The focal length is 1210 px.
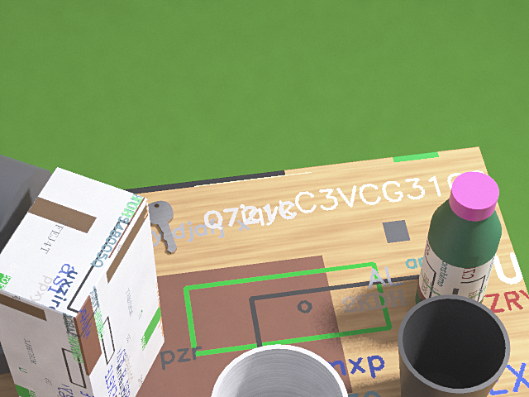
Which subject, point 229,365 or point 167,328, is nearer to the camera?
point 229,365

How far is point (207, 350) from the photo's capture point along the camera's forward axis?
0.854 metres

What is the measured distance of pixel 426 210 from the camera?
0.927m

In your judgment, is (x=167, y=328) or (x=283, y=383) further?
(x=167, y=328)

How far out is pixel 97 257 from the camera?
2.272 feet

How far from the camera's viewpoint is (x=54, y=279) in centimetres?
68.4

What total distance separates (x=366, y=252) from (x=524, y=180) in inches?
43.88

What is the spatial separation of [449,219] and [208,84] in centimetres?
132.9

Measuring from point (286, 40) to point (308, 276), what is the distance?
1296 millimetres

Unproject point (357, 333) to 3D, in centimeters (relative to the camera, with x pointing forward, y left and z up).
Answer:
(86.3, -6.6, -9.6)

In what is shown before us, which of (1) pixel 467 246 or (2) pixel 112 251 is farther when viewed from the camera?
(1) pixel 467 246

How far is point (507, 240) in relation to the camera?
2.990ft

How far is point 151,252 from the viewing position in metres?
0.761

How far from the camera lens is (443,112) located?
2.046m

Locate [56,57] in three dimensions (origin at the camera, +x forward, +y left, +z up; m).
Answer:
(2.113, 0.363, 0.246)

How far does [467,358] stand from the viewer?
81.6 centimetres

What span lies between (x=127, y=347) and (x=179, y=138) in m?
1.246
